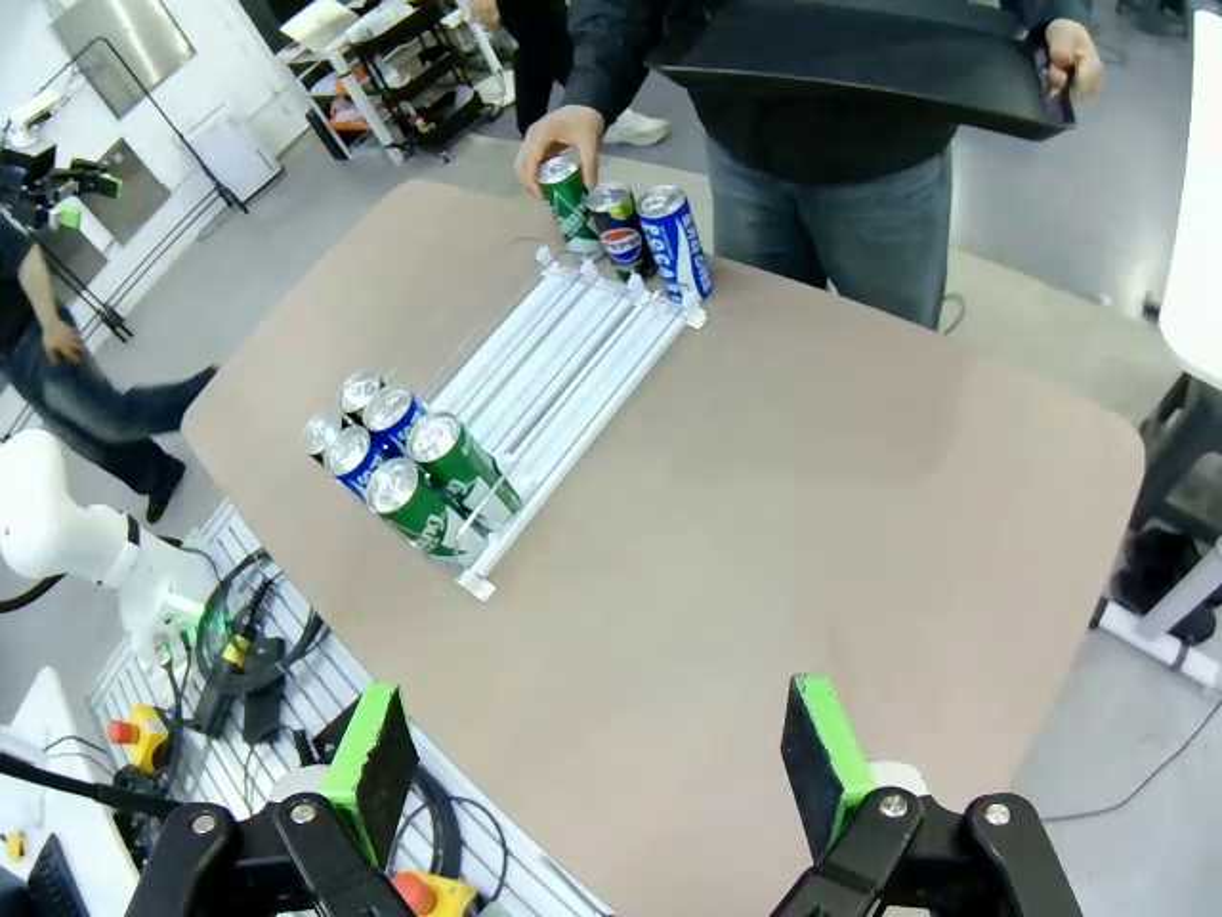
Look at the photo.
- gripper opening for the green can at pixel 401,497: 4 cm
